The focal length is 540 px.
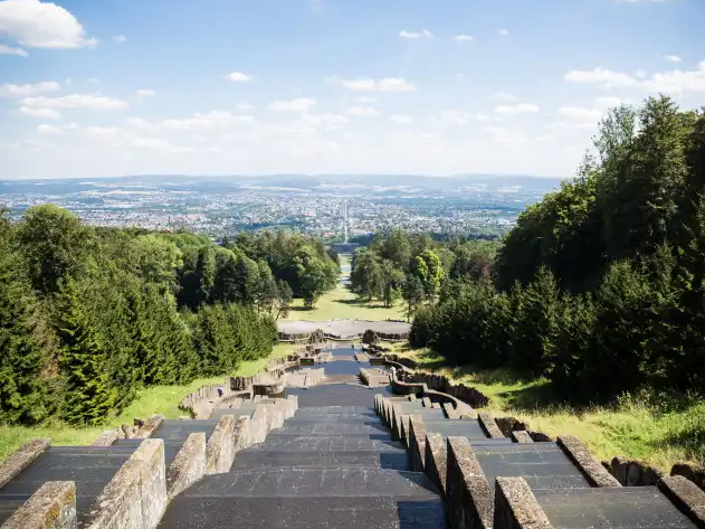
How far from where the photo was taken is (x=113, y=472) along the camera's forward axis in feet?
21.5

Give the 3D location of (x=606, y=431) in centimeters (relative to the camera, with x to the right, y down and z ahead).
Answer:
(583, 382, 1222)

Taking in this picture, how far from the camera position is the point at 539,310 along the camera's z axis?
2620 centimetres

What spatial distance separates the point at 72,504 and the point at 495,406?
17.9 meters

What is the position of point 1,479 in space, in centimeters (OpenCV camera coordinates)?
(-408, 250, 639)

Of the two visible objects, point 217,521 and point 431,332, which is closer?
point 217,521

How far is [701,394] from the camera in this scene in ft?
46.4

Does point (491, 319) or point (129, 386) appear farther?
point (491, 319)

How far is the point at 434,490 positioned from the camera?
7.17 m

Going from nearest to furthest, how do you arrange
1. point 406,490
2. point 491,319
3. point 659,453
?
point 406,490 → point 659,453 → point 491,319

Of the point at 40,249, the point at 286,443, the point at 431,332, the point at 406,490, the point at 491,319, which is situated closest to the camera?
the point at 406,490

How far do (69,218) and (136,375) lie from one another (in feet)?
64.0

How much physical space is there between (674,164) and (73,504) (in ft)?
119

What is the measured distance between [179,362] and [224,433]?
2639 cm

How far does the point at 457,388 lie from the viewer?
24790 mm

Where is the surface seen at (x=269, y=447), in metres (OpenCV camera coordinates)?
(-1.72, 3.82, 11.30)

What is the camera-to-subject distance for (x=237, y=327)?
145 ft

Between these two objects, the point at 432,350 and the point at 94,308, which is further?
the point at 432,350

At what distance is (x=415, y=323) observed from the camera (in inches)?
2182

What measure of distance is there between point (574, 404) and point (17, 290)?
21609 mm

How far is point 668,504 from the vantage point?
5.03 metres

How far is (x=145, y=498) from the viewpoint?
561cm

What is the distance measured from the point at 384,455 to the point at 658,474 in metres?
4.99
